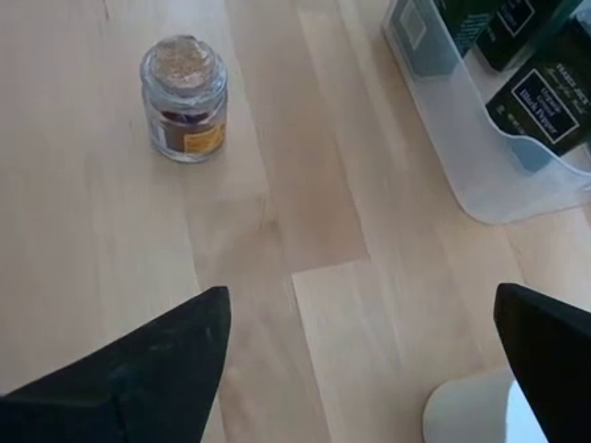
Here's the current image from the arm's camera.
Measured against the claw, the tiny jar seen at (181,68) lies left.
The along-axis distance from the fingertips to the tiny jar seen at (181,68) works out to 109 mm.
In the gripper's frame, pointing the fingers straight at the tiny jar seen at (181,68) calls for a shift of 72 mm to the left and 60 mm up.
